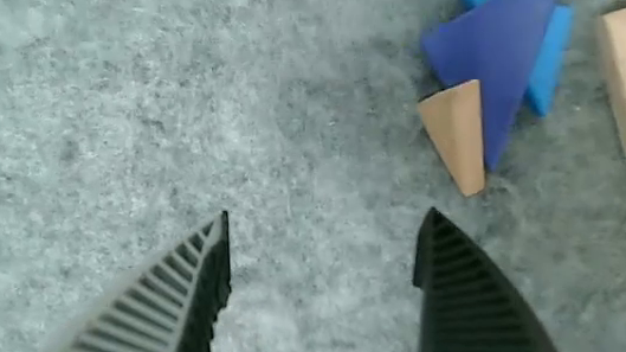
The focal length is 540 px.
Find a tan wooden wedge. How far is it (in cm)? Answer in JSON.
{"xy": [456, 130], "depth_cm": 15.5}
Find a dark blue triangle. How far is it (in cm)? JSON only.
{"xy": [495, 48], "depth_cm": 15.3}
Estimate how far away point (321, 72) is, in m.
0.169
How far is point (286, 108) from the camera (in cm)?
17.0
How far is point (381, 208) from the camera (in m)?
0.173
